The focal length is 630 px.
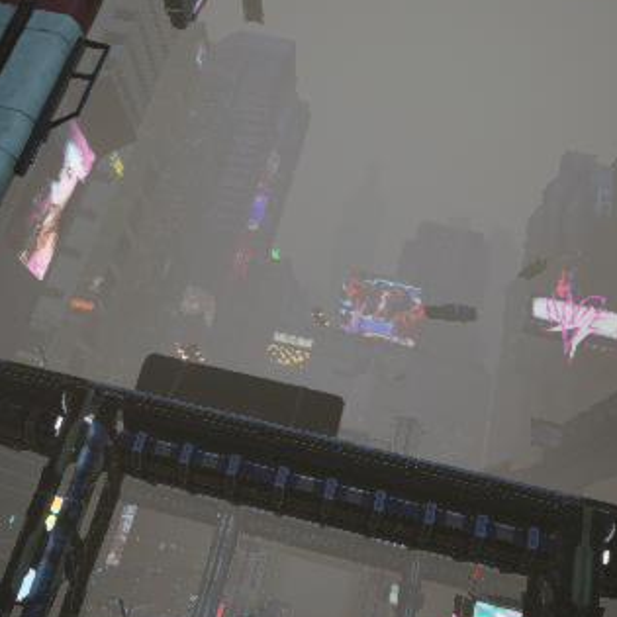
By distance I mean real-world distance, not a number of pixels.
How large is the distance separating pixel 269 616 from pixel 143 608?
29.4m

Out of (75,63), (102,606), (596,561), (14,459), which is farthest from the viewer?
(102,606)

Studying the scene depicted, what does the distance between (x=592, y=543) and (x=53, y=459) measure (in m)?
14.4

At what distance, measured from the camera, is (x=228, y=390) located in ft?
76.9

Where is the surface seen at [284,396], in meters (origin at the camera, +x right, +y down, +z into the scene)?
(-0.87, 3.35, 23.30)

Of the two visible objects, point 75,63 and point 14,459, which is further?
point 14,459

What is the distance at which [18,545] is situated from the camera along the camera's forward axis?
16156mm

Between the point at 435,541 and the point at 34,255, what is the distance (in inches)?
2149

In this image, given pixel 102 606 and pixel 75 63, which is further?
pixel 102 606

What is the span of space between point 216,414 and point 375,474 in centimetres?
451

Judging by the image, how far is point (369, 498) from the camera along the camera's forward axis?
16.4 meters

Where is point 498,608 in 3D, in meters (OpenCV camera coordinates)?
(7.11, 11.27, 23.05)

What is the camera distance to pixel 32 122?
12.5 meters

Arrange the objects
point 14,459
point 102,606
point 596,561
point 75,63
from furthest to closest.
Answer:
point 102,606 > point 14,459 > point 596,561 > point 75,63

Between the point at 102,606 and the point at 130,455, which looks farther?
the point at 102,606

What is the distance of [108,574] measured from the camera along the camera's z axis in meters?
55.4

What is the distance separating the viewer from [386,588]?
55.6 m

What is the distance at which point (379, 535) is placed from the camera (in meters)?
17.1

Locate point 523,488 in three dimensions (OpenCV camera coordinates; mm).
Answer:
(5691, 4801, 16372)

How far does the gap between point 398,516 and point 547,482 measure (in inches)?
2224

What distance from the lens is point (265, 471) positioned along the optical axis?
16.8 m

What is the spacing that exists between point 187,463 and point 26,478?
29.5 m

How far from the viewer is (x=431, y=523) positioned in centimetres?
1604
